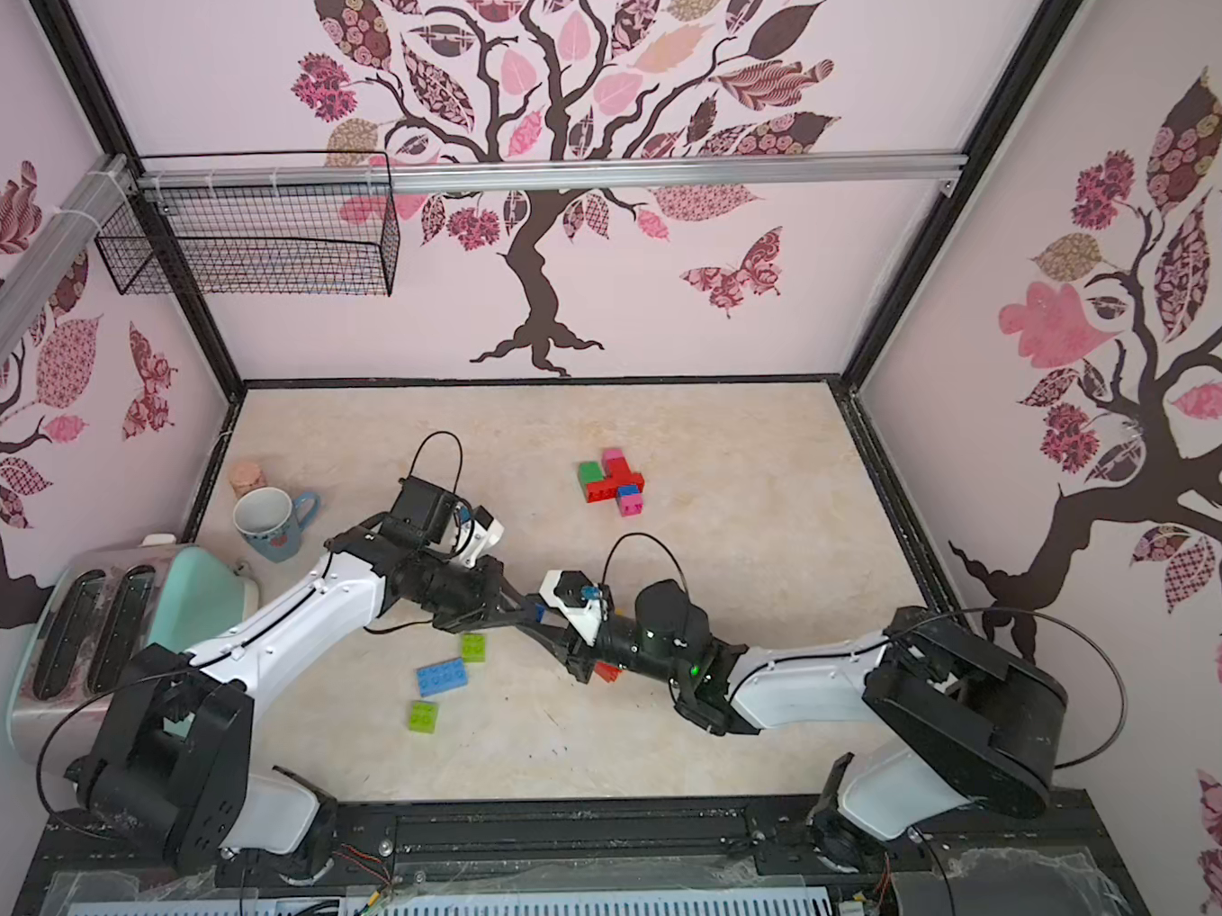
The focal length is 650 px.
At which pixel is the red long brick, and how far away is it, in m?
(597, 491), 1.061 m
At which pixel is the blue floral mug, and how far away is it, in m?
(268, 520), 0.979 m
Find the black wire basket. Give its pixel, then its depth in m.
(230, 214), 0.940 m
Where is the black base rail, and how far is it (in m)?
(542, 850), 0.762 m
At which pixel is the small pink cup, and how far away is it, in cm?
(245, 477), 95.6 cm
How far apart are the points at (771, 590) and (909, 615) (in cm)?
46.5
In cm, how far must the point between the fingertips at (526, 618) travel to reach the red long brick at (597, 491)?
31.6
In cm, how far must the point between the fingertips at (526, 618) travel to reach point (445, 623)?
10.5
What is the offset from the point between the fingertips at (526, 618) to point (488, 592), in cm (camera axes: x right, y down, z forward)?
-4.4, -5.1, -8.3
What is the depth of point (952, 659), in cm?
50.7
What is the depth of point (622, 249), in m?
1.081
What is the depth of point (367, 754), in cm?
83.0
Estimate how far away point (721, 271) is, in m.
1.121
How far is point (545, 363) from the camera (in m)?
1.250
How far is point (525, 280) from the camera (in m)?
1.124
